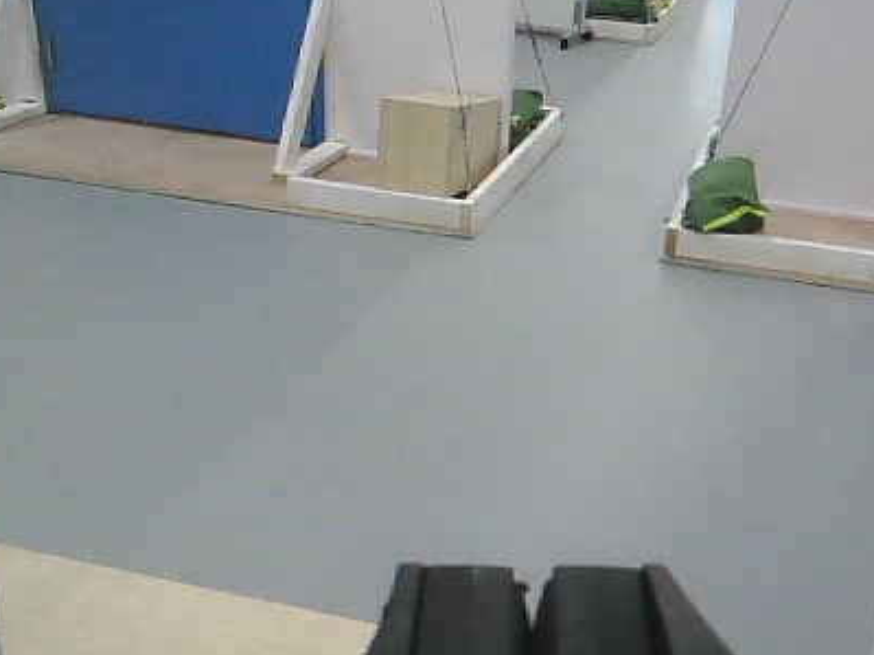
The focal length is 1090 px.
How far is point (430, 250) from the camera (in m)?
2.745
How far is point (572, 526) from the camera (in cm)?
171.6
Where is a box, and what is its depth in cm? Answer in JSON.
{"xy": [423, 141], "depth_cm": 285.0}
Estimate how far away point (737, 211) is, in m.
2.693
